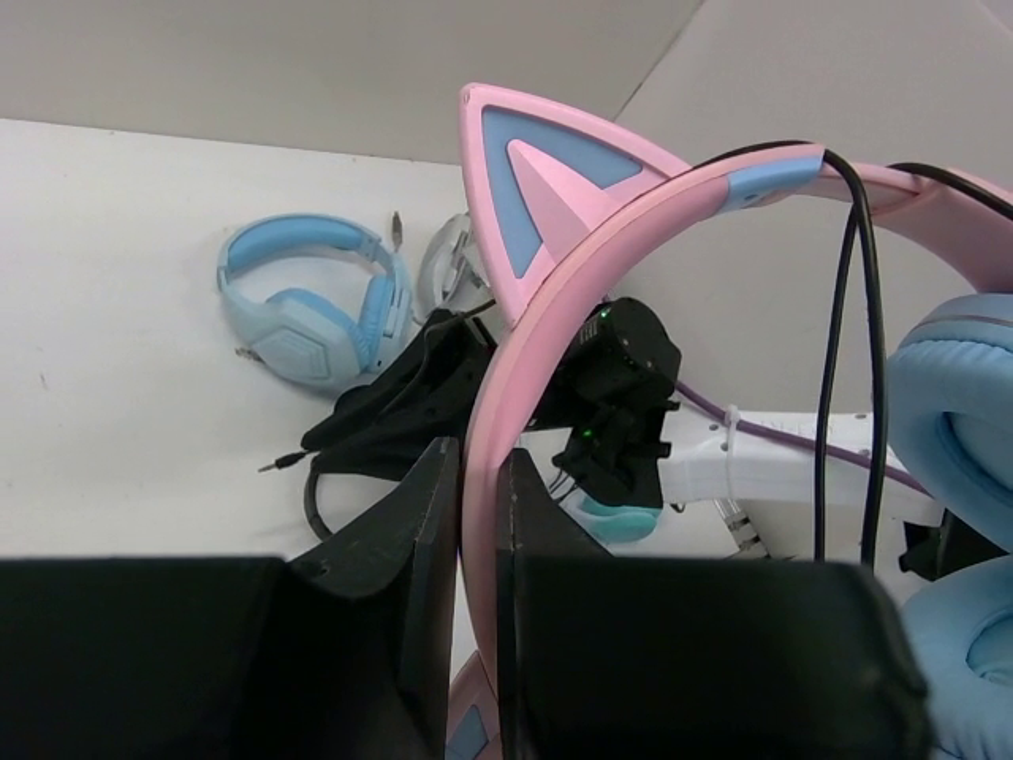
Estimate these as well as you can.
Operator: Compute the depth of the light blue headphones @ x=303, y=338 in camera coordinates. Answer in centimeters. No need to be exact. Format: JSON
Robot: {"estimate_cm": 57}
